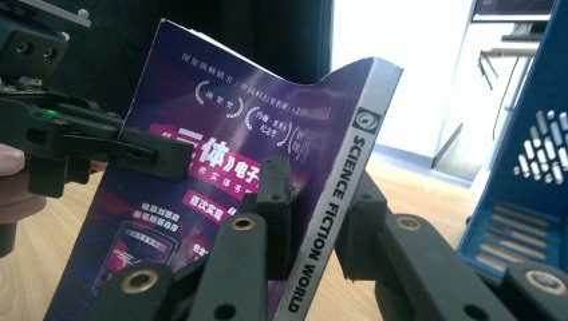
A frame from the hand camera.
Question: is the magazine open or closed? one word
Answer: closed

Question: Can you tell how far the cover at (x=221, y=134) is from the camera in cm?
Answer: 17.8 centimeters

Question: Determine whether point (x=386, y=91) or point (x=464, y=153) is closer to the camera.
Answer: point (x=386, y=91)

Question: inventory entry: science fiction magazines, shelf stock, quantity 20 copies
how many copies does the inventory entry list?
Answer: 20 copies

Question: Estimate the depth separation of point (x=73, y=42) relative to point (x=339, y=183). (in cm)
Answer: 93.0 centimeters

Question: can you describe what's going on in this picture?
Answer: black gripper jaws are around a purple magazine with chinese text on the front and 'science fiction world' on the spine. another black gripper is holding it from the left, with a bit of someone's hand at the edge. behind it there's a wood-look surface, a blue perforated thing on the right and a bright area further back.

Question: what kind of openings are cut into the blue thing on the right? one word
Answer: slots

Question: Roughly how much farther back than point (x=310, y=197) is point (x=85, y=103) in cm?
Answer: 11.8 centimeters

